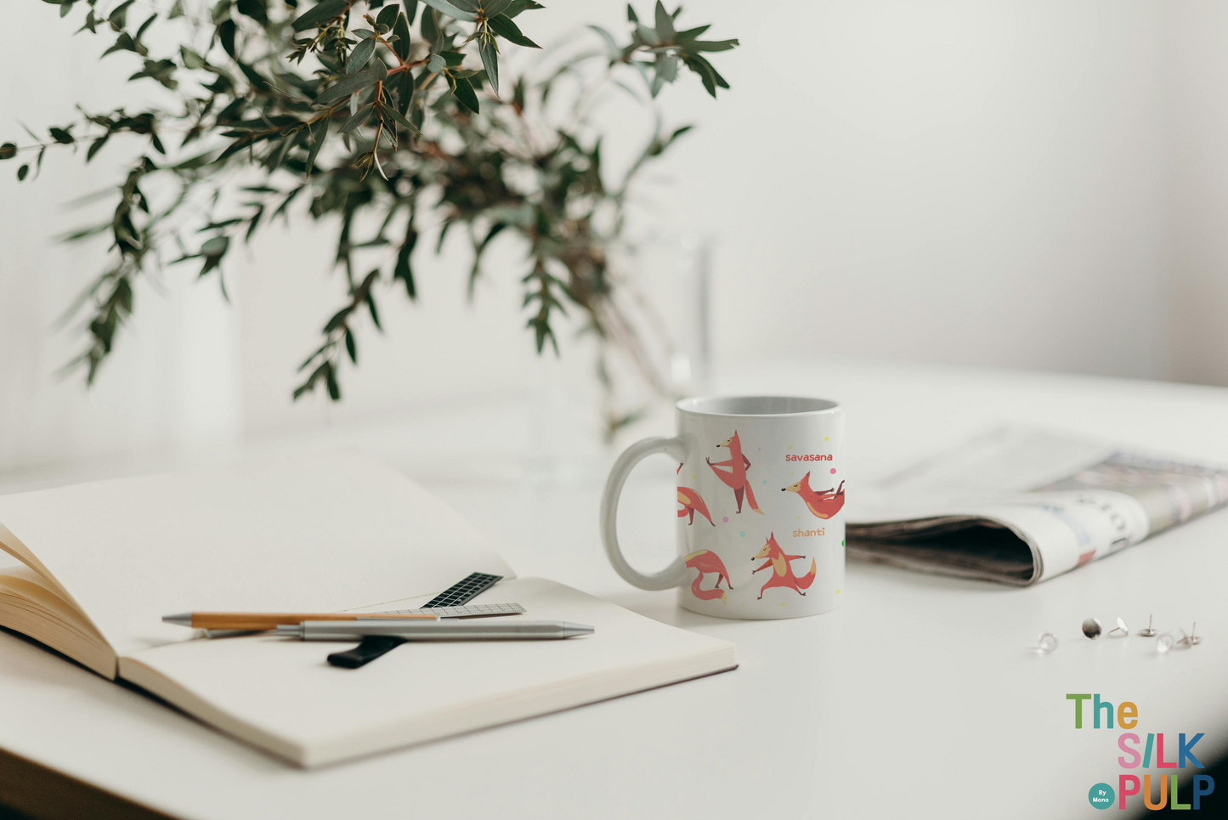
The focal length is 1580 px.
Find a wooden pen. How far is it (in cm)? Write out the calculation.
Pixel: (280, 618)
Endpoints: (165, 620), (438, 615)
Span in the image = √((438 − 165)² + (620 − 615)²) = 273 px
True span ≈ 11.7 cm
Depth = focal length × true span ÷ span in the image = 1580 × 11.7 ÷ 273 = 67.7 cm
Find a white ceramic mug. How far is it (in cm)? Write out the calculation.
Pixel: (749, 506)
Endpoints: (727, 616), (769, 398)
Span in the image = √((769 − 727)² + (616 − 398)²) = 222 px
True span ≈ 10.6 cm
Depth = focal length × true span ÷ span in the image = 1580 × 10.6 ÷ 222 = 75.4 cm
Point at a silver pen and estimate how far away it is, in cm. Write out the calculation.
Pixel: (432, 630)
Endpoints: (278, 630), (592, 630)
Span in the image = 592 − 278 = 314 px
True span ≈ 13.6 cm
Depth = focal length × true span ÷ span in the image = 1580 × 13.6 ÷ 314 = 68.4 cm
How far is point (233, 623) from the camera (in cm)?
68.0
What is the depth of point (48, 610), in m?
0.705
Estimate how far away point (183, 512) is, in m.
0.757
